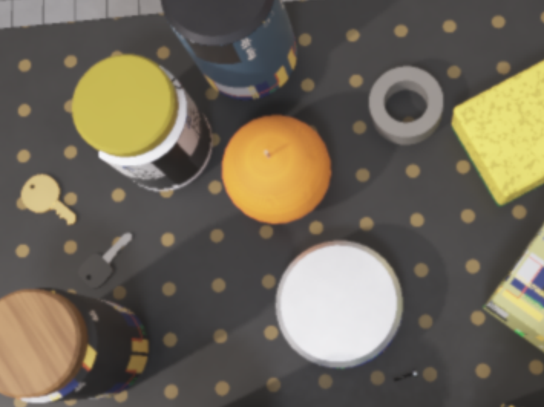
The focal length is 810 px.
Query: If I'm looking through this camera, how far away is the jar @ [60, 346]? [millimetres]
Result: 468
Query: Estimate the distance that separates the jar @ [60, 346] and pixel [25, 341]. [millimetres]
Result: 21
Query: How far off is pixel [321, 132] from whoever took this picture? [millimetres]
Result: 598
Query: Estimate depth: pixel [137, 338]. [millimetres]
Result: 558
Query: quick q: pixel [74, 77] farther from cam than pixel [331, 340]?
Result: Yes.
Query: Say which is nearer to the lens: pixel [397, 211] or pixel [25, 341].
Result: pixel [25, 341]
Query: Quick one: depth of pixel [11, 340]? [millimetres]
Result: 474
